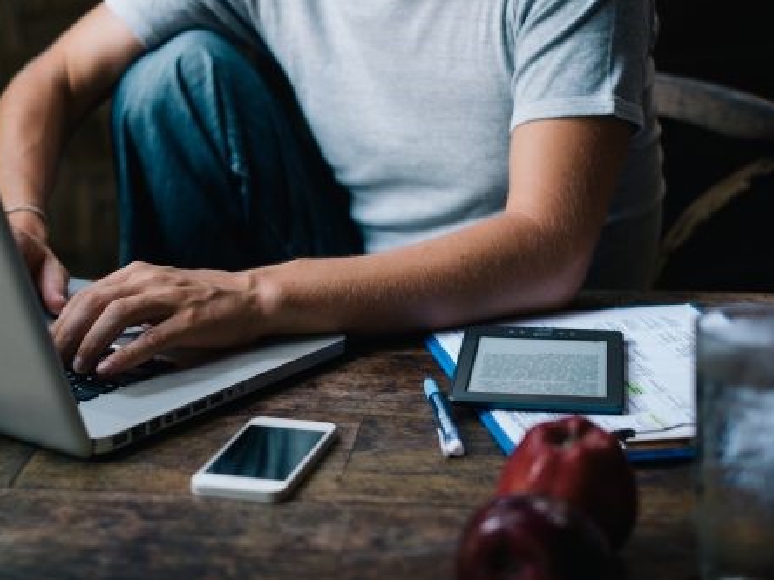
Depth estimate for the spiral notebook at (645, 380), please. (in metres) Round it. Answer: 1.73 m.
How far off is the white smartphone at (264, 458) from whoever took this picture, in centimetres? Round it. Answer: 164 cm.
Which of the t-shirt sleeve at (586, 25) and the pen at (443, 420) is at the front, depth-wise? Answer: The pen.
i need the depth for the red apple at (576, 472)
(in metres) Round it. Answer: 1.47 m.
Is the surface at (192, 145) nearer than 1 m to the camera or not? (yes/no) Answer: No.
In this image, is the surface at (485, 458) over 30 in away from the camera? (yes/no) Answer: Yes.
